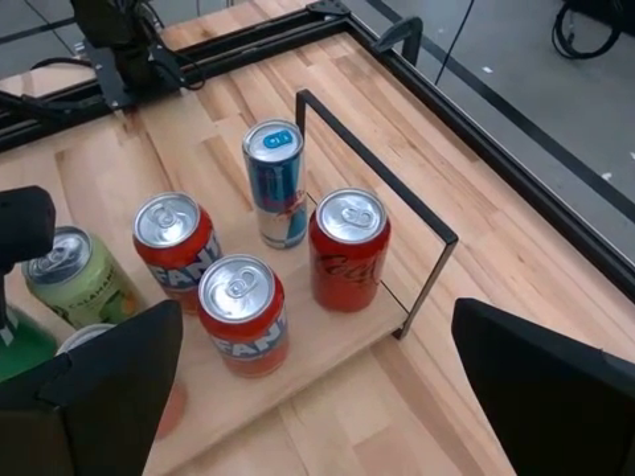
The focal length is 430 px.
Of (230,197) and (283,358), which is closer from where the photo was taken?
(283,358)

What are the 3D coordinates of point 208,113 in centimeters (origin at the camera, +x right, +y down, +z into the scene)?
(-17.1, -19.4, 65.5)

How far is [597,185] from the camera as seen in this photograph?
167.5 cm

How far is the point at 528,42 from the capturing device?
7.298ft

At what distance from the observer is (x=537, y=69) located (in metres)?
2.092

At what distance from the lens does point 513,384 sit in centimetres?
8.6

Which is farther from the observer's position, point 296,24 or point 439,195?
point 296,24

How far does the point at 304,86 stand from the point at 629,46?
2.214m

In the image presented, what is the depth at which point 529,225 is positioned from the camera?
0.541 m

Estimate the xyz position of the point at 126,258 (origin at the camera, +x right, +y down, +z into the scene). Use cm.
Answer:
(-23.3, 2.5, 50.3)

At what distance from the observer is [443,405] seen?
421 mm

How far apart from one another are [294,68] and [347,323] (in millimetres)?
480

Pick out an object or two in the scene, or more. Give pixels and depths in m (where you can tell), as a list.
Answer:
- black wire rail [390,180]
- red can [351,251]: 0.330 m
- slim blue can [275,179]: 0.373 m
- shelf [319,356]: 0.399 m

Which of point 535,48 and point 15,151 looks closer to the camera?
point 15,151

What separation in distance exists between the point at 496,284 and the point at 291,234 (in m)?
0.239

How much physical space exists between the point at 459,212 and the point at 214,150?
1.124 ft

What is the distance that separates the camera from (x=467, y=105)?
195.0 cm

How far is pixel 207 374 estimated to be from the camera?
0.387 meters
